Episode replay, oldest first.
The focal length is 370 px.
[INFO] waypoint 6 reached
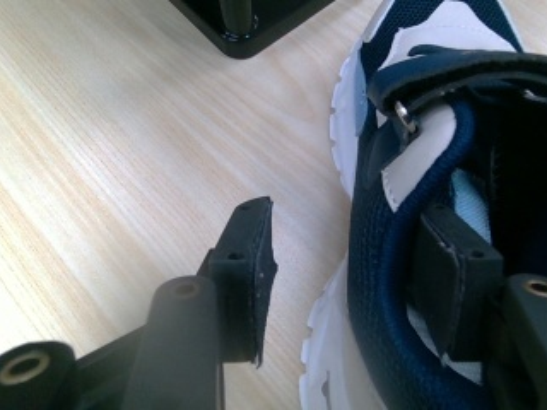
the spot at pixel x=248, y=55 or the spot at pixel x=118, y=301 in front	spot at pixel x=118, y=301
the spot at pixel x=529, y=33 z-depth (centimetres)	21
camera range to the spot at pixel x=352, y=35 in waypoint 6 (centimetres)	21
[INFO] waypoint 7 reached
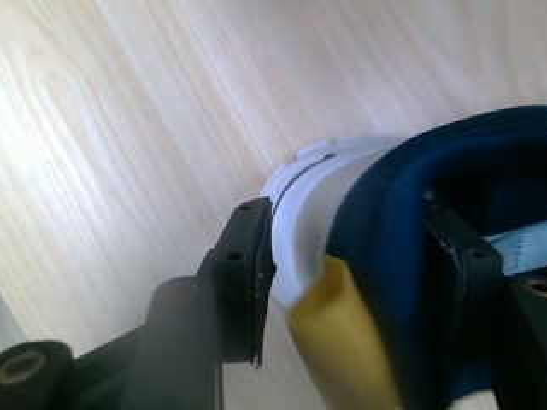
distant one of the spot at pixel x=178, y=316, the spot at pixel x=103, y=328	spot at pixel x=103, y=328
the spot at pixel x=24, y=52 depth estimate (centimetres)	18
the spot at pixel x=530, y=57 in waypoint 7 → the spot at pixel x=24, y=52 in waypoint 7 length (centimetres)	23
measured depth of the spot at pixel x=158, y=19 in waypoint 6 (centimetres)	21
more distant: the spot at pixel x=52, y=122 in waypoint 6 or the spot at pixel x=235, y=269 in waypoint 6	spot at pixel x=52, y=122 in waypoint 6
